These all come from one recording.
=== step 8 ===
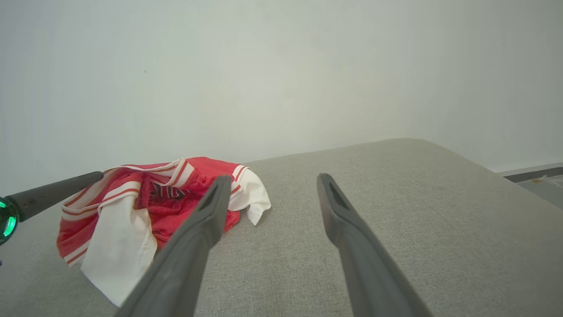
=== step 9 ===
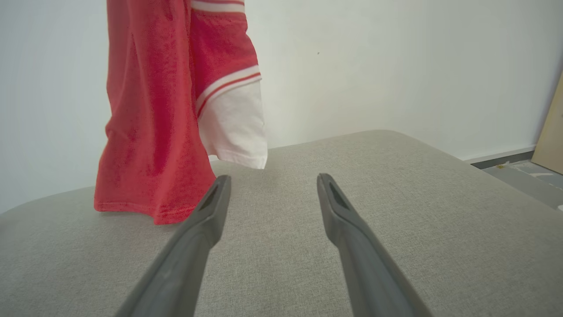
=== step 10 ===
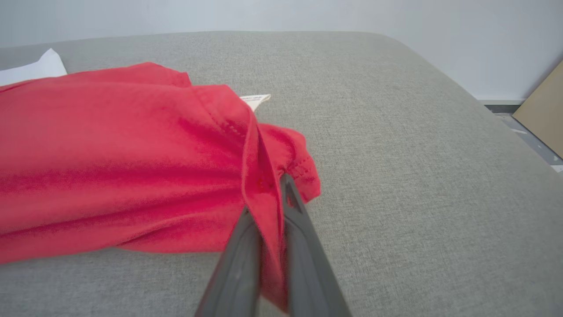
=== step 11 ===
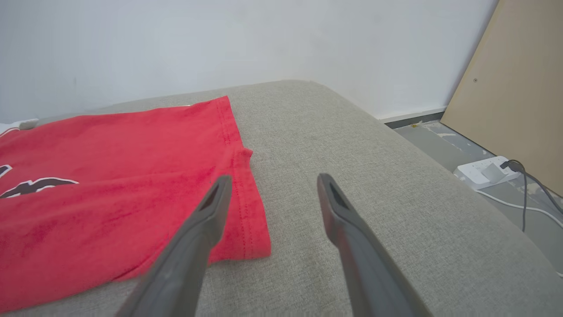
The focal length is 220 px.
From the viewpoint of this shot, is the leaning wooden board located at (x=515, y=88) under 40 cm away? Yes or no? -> no
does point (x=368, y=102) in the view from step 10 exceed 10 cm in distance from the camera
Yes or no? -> yes
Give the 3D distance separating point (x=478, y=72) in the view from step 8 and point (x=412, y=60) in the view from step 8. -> Best guess: 21.9 cm.
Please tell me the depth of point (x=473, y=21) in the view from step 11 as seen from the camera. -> Estimated at 71.9 cm.
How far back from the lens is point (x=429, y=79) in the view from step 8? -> Approximately 63.0 cm.
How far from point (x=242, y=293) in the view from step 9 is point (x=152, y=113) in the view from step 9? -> Straight line: 24.0 cm.
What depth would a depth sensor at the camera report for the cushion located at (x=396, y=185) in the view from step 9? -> That's 32.1 cm.
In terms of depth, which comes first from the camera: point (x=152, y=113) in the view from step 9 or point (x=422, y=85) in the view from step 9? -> Point (x=152, y=113) in the view from step 9, it seems.
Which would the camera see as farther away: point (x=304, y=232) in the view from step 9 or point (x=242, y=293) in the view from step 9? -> My answer is point (x=304, y=232) in the view from step 9.
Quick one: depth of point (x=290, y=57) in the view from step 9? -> Roughly 63.8 cm.
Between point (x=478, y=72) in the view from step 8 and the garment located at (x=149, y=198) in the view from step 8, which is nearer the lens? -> The closer one is the garment located at (x=149, y=198) in the view from step 8.
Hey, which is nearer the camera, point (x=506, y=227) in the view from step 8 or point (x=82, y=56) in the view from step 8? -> It looks like point (x=506, y=227) in the view from step 8 is nearer.
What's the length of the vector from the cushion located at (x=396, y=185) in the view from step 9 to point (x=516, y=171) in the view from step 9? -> Best guess: 91.2 cm.
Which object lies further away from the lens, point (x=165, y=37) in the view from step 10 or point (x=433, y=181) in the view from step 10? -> Point (x=165, y=37) in the view from step 10, it's more distant.
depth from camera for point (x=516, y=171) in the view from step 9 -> 81.4 cm, roughly.
